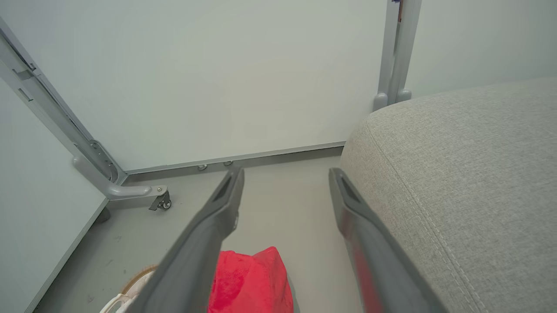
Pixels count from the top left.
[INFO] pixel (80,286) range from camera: 57.0 cm
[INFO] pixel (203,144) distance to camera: 74.0 cm
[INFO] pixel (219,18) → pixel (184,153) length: 45.8 cm
